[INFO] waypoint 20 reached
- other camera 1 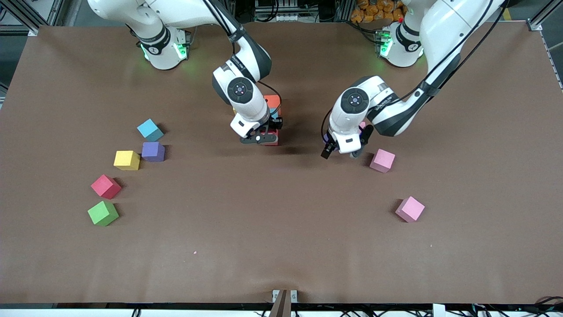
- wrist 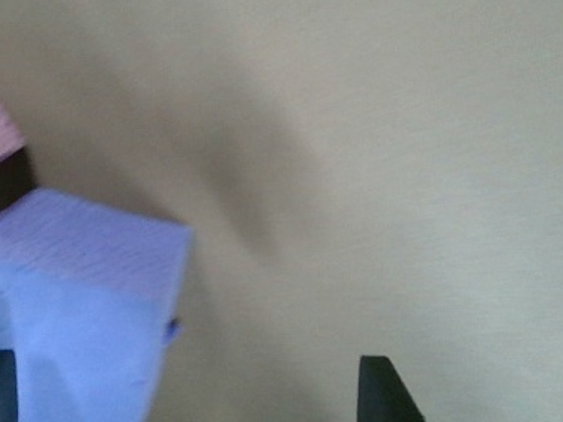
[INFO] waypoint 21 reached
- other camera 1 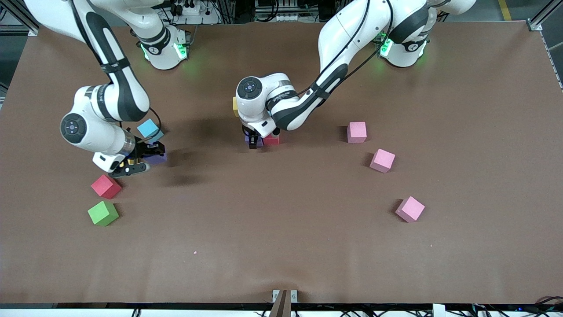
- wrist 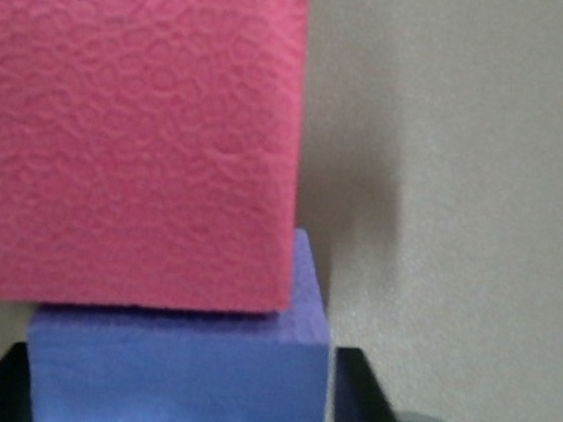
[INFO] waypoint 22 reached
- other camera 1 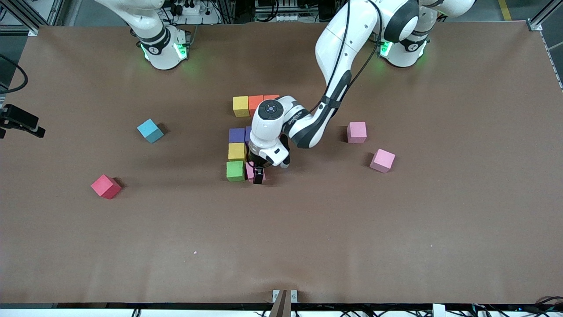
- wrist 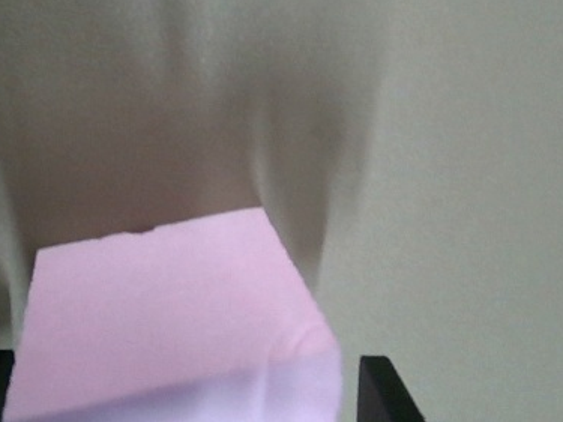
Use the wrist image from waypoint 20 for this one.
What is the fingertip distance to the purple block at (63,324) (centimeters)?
roughly 3.9 centimeters
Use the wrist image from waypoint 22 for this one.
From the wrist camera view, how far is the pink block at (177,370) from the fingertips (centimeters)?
roughly 6.5 centimeters
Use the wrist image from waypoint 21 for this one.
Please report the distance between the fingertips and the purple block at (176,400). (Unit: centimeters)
roughly 5.0 centimeters
